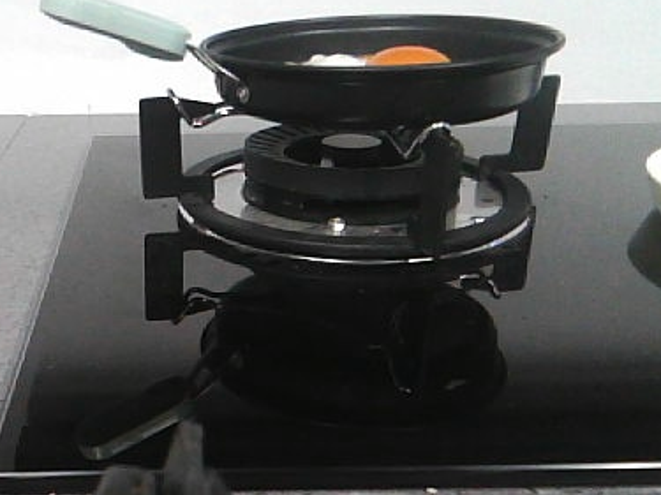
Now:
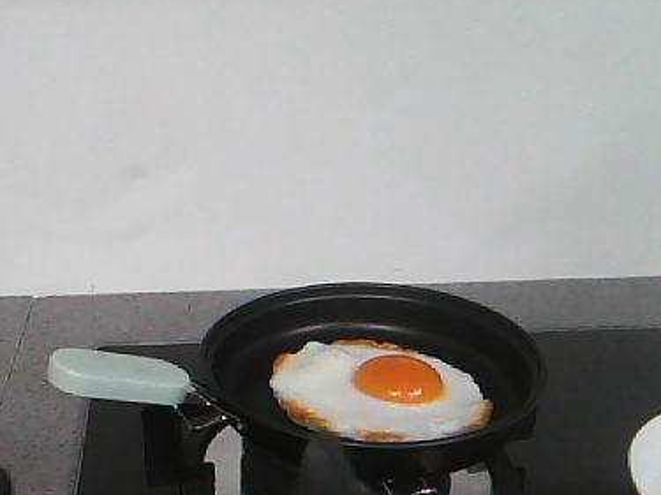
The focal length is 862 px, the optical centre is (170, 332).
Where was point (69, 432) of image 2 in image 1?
[64, 184]
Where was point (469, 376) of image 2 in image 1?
hidden
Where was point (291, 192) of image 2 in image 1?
[294, 0]
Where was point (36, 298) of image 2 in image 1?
[30, 116]
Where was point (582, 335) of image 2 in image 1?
[592, 128]
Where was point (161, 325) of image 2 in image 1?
hidden
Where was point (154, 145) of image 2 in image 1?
out of view
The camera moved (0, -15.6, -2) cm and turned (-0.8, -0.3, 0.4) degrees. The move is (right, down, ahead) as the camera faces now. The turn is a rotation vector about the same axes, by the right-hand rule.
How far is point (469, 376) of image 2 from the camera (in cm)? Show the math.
Match in image 1: hidden, so can't triangulate
Estimated depth ≈ 44.8 cm
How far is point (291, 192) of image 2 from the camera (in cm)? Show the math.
Match in image 1: (294, 0)
Lens distortion: small
With the camera's turn undone = (294, 0) rotated by (0.8, 0.3, -0.4) degrees = (297, -15)
Parallax in y = -15 − 192 = -207 px
Pixels from centre = -15 − 332 = -347 px
Depth = (focal length × move down − pixels from centre × move ahead) / parallax = (862 × (-15.6) − (-347) × (-2)) / (-207) = (-13447.2 − 694) / (-207) = -14141.2 / (-207) = 68.3 cm
